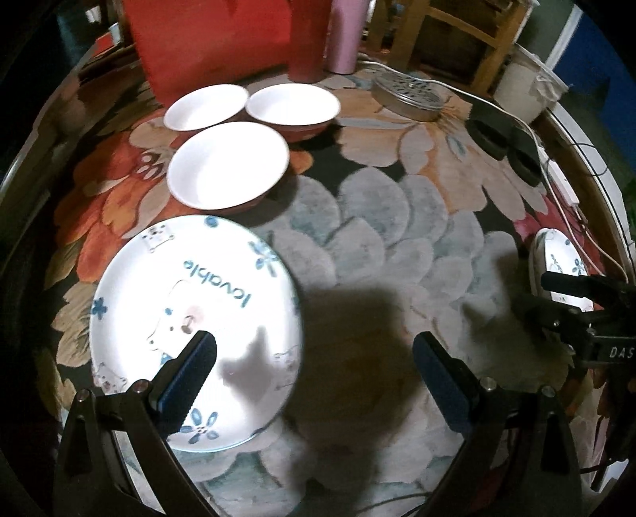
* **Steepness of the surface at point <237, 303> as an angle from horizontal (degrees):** 1
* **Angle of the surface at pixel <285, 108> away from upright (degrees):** 57
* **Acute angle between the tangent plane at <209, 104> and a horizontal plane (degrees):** 40
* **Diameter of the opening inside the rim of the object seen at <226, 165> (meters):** 0.101
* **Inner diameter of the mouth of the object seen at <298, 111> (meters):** 0.100
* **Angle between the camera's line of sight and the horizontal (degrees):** 66
